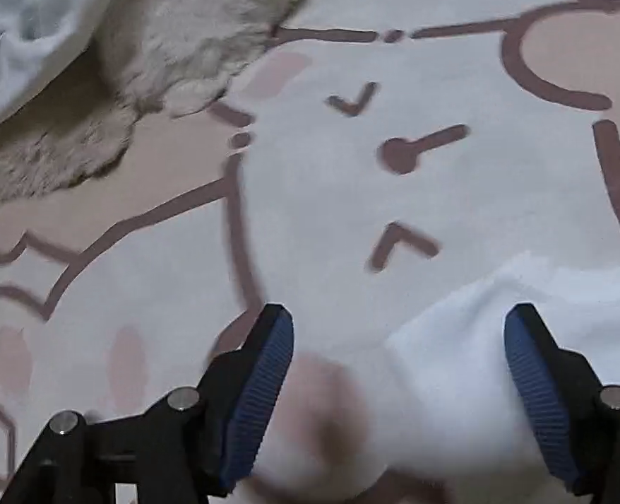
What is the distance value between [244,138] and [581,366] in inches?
8.03

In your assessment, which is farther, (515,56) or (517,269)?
(515,56)

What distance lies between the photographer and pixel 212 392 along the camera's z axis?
8.8 cm

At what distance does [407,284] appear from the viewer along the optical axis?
6.35 inches

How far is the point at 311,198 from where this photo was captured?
0.20m

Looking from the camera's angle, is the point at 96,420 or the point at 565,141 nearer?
the point at 565,141

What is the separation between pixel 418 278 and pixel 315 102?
0.12m

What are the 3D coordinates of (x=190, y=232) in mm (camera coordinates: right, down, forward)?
(-63, -9, 221)

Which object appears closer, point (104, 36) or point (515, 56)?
point (515, 56)

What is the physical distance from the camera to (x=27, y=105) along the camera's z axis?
27.0 centimetres

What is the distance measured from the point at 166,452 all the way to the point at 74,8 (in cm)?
26.4

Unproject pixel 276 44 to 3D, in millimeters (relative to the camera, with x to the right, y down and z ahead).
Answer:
(-27, -138, 269)

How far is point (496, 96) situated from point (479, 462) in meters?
0.16

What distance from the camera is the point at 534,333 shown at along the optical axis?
0.09m

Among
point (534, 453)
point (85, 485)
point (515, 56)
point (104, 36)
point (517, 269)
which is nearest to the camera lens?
point (85, 485)

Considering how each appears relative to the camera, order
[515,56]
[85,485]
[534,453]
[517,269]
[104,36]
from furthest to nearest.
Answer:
1. [104,36]
2. [515,56]
3. [517,269]
4. [534,453]
5. [85,485]

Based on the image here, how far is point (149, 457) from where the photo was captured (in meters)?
0.07

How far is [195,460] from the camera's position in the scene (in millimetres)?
73

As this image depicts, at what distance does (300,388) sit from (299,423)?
0.01 metres

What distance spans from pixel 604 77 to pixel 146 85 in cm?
27.7

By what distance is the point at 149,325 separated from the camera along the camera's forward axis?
20.5 centimetres

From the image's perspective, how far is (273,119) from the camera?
0.23m

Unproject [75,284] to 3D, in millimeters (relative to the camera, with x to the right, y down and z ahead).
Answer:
(-146, 24, 241)
